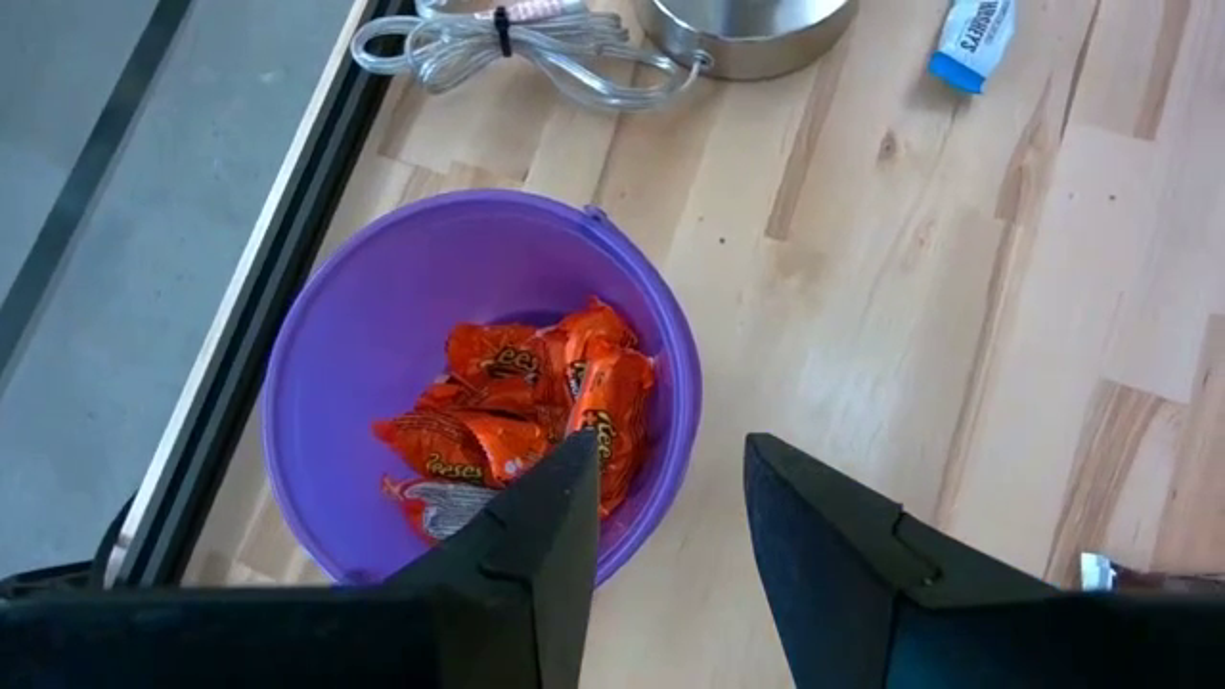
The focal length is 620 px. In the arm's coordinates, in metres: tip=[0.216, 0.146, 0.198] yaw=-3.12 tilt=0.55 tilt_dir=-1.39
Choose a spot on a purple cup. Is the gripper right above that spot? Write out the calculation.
Purple cup: pixel (316, 385)
Spot straight below the gripper: (680, 465)
Error right in the picture ≈ -0.133 m
Error up in the picture ≈ 0.030 m
Picture right, in the arm's axes = (cos(yaw), sin(yaw)) = (cos(-3.12), sin(-3.12)) = (-1.000, -0.022)
Picture up, in the arm's axes = (-sin(yaw), cos(yaw)) = (0.022, -1.000)
Move = error right * picture right + error up * picture up = -0.133 * (-1.000, -0.022) + 0.030 * (0.022, -1.000) = (0.134, -0.027) m
New position = tip + move = (0.216, 0.146) + (0.134, -0.027) = (0.350, 0.119) m
Length of the move = sqrt(0.134^2 + (-0.027)^2) = 0.137 m
Lined up (within 0.02 m)? 0.137 >= 0.02, so no
